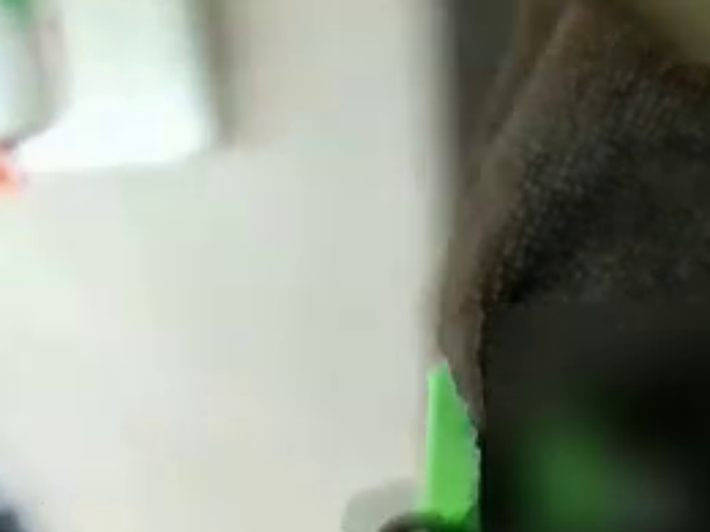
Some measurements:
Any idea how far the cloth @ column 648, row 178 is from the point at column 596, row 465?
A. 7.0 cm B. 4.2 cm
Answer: A
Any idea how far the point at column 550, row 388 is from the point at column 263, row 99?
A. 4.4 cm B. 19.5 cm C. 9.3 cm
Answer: B
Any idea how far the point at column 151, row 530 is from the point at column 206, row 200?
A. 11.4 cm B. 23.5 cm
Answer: B
